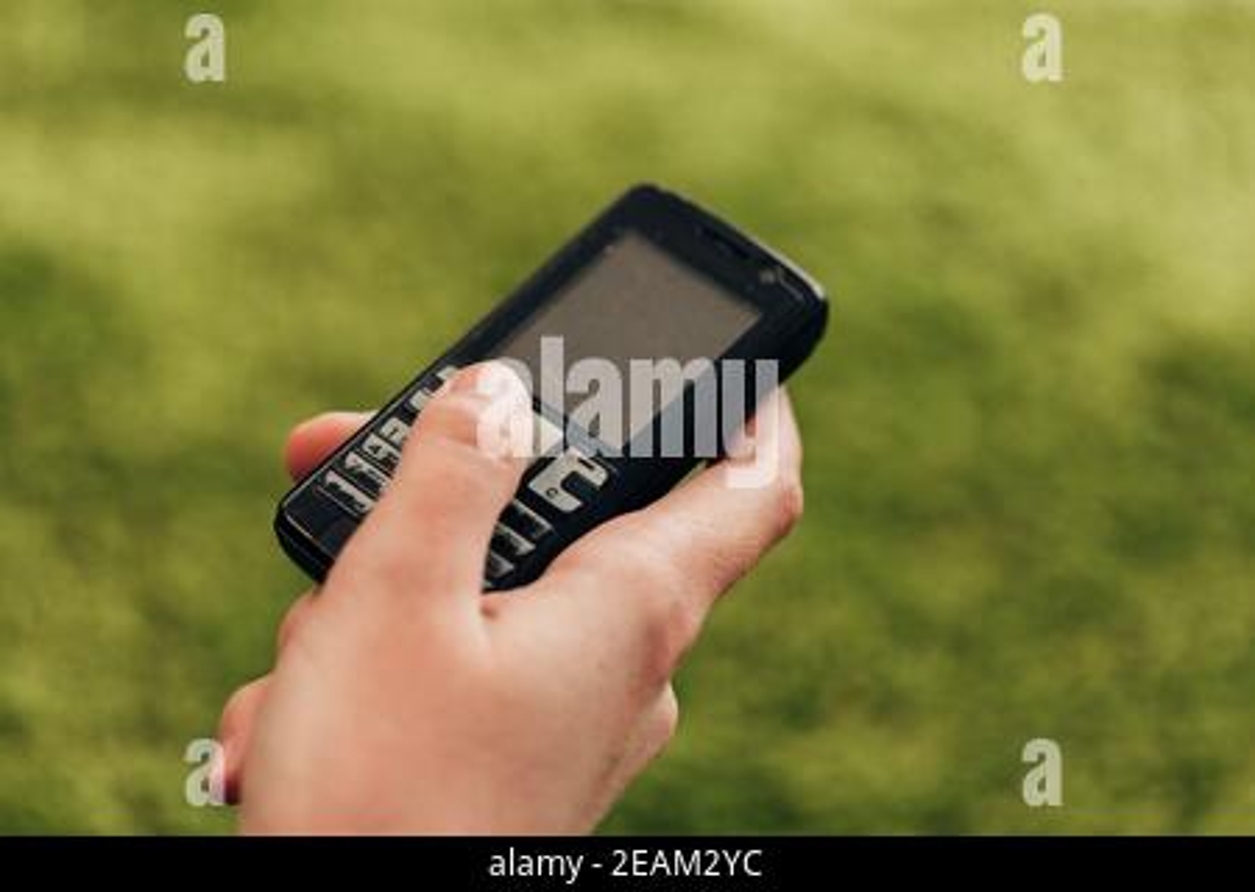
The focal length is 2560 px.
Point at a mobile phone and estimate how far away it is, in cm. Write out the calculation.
Pixel: (606, 330)
Opposite edges: (294, 558), (790, 263)
Size in pixels = √((790 - 294)² + (558 - 263)²) = 577 px
Actual size ≈ 10.1 cm
Depth = focal length × actual size / size in pixels = 2560 × 10.1 / 577 = 44.8 cm
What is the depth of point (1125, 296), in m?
0.563
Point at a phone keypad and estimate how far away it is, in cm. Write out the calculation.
Pixel: (514, 519)
Opposite edges: (344, 455), (587, 503)
Size in pixels = √((587 - 344)² + (503 - 455)²) = 248 px
Actual size ≈ 4.1 cm
Depth = focal length × actual size / size in pixels = 2560 × 4.1 / 248 = 42.3 cm
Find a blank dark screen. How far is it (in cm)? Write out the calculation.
Pixel: (634, 313)
Opposite edges: (497, 349), (748, 302)
Size in pixels = √((748 - 497)² + (349 - 302)²) = 255 px
Actual size ≈ 4.5 cm
Depth = focal length × actual size / size in pixels = 2560 × 4.5 / 255 = 45.2 cm
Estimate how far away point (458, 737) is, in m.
0.354
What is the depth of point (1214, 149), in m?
0.581
